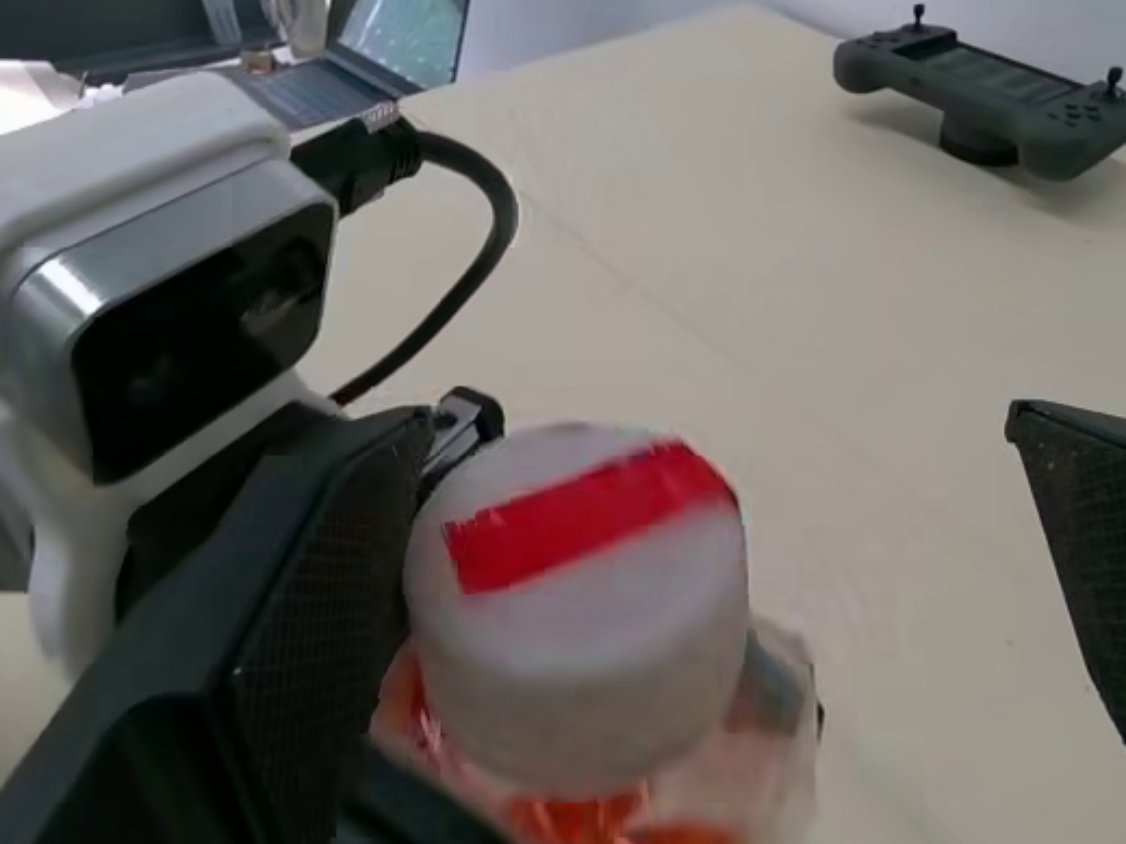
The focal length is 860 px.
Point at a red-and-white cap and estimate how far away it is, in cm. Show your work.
Position in the image: (578, 591)
Edges: (566, 427), (590, 795)
Apparent span = √((590 - 566)² + (795 - 427)²) = 369 px
True span ≈ 4.6 cm
Distance from the camera = focal length × true span / apparent span = 860 × 4.6 / 369 = 10.7 cm
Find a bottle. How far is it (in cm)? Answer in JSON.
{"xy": [589, 682], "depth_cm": 9.2}
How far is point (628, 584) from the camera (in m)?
0.099
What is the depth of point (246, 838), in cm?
6.1
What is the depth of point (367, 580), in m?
0.080
